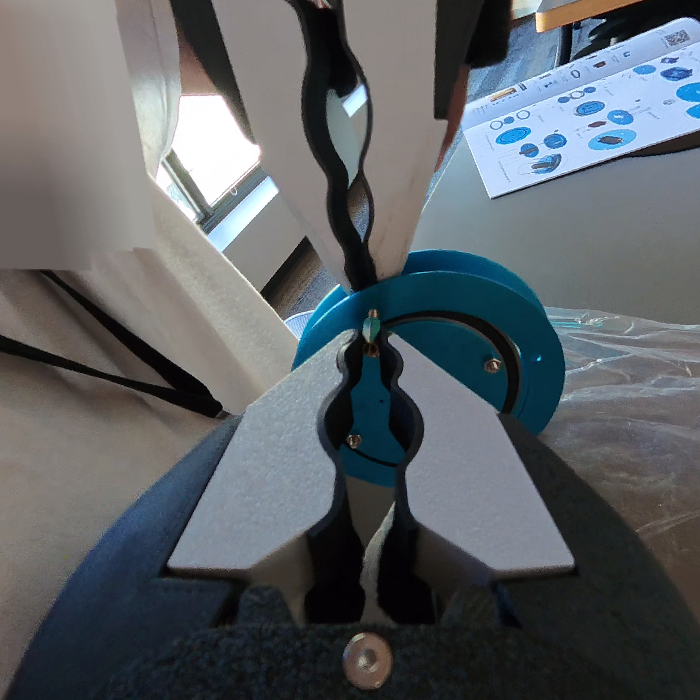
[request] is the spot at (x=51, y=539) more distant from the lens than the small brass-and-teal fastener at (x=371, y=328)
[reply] Yep.
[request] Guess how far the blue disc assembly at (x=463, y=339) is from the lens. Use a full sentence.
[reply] From the viewpoint of this photo, the blue disc assembly at (x=463, y=339) is 0.156 m away.
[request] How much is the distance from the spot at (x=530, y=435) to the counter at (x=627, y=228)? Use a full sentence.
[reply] The spot at (x=530, y=435) and the counter at (x=627, y=228) are 0.293 m apart.
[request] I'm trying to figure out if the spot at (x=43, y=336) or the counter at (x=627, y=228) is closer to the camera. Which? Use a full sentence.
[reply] The spot at (x=43, y=336) and the counter at (x=627, y=228) differ in depth, and the closer of them is the spot at (x=43, y=336).
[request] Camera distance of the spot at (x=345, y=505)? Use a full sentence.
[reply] The camera is separated from the spot at (x=345, y=505) by 0.074 m.
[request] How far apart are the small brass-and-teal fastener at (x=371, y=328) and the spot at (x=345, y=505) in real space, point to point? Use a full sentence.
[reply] The distance of the small brass-and-teal fastener at (x=371, y=328) from the spot at (x=345, y=505) is about 0.079 m.
